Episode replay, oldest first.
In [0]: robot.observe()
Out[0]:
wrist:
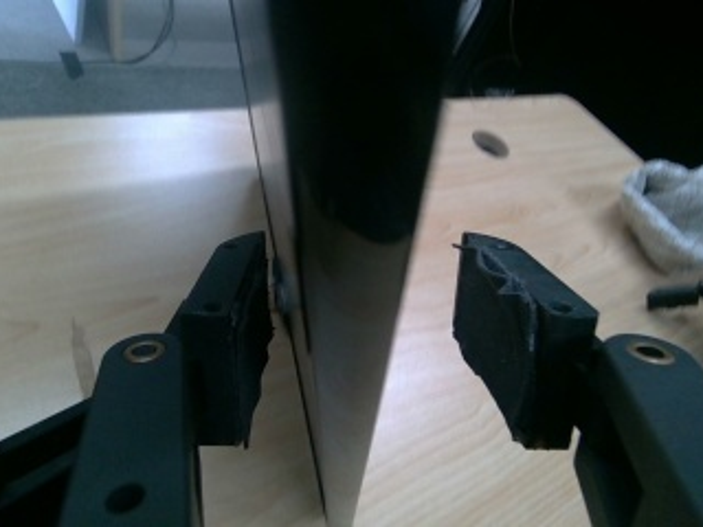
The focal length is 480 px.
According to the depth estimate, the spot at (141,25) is 150 cm from the camera.
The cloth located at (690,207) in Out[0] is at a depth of 51 cm.
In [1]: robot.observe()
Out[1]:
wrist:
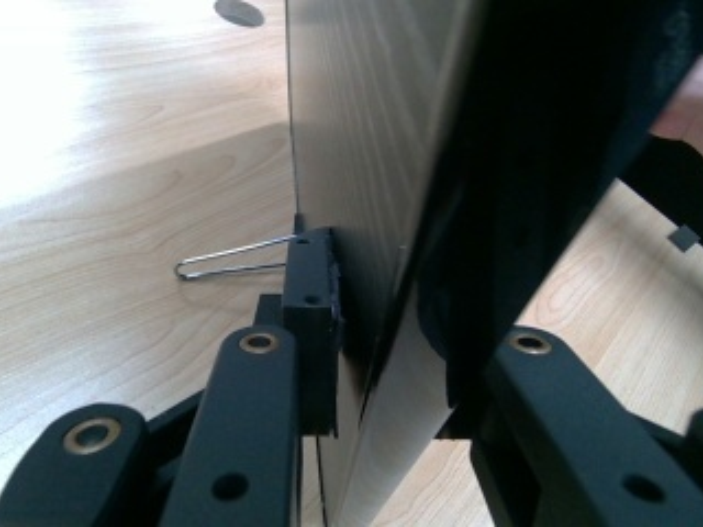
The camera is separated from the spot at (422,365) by 7 cm.
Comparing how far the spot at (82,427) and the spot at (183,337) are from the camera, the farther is the spot at (183,337).
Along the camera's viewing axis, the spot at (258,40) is 43 cm out.
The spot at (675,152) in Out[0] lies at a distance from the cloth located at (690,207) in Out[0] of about 91 cm.
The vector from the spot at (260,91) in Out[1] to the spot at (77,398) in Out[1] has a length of 28 cm.
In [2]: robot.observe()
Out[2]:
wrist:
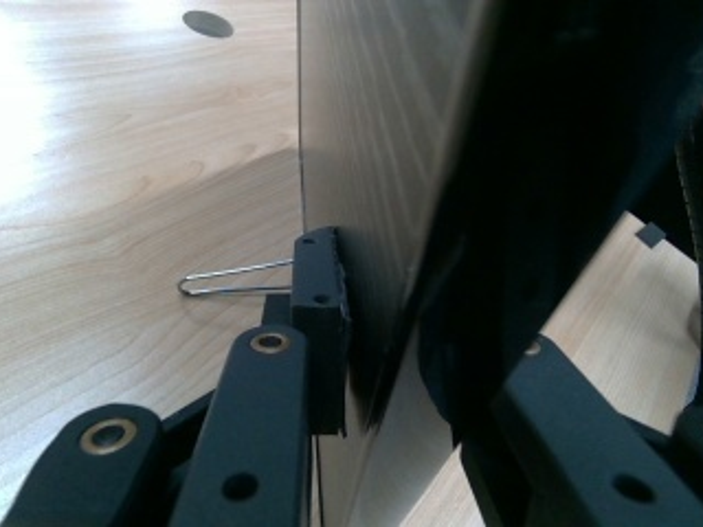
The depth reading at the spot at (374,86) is 7 cm.
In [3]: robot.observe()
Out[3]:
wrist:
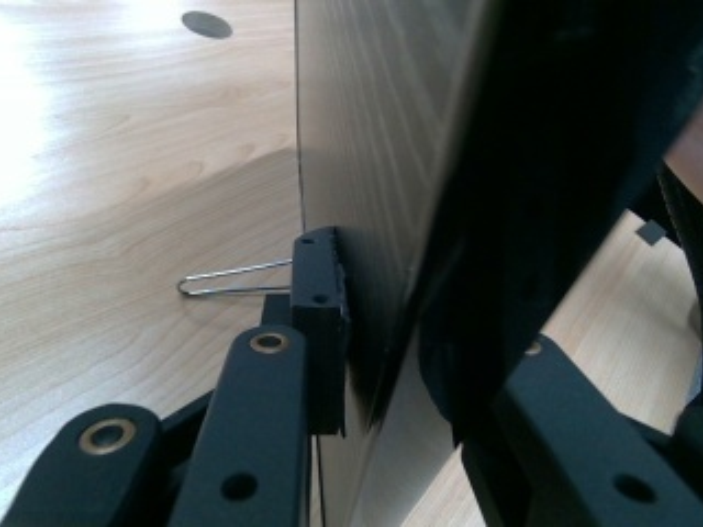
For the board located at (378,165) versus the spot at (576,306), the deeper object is the spot at (576,306).
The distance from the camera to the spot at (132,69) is 37 cm.
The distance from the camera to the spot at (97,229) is 26 cm.
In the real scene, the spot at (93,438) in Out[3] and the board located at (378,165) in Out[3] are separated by 5 cm, point to point.
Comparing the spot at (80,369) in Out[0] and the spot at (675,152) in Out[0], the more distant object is the spot at (675,152) in Out[0].
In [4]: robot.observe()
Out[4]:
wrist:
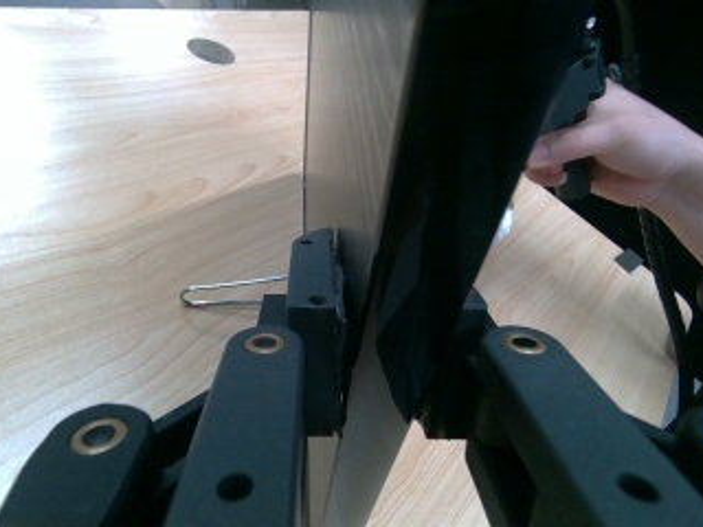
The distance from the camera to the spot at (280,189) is 37 cm.
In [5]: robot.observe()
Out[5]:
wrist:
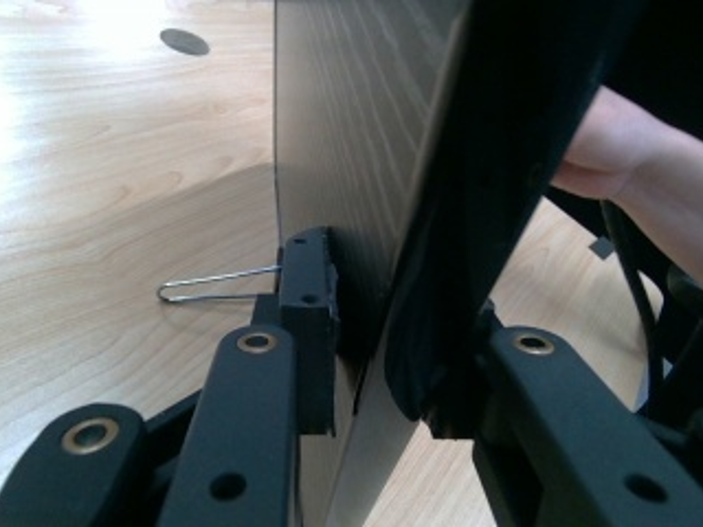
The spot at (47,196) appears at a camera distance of 27 cm.
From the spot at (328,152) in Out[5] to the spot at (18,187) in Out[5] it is 24 cm.
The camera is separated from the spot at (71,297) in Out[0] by 29 cm.
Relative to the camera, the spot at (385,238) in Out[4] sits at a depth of 6 cm.
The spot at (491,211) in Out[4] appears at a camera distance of 6 cm.
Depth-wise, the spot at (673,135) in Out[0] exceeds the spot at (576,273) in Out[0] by 77 cm.
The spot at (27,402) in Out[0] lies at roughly 24 cm from the camera.
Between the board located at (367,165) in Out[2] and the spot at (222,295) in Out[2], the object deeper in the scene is the spot at (222,295) in Out[2].
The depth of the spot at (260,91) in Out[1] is 39 cm.
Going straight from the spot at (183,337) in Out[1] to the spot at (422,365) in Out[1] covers 20 cm.
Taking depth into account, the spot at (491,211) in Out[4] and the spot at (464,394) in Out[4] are 4 cm apart.
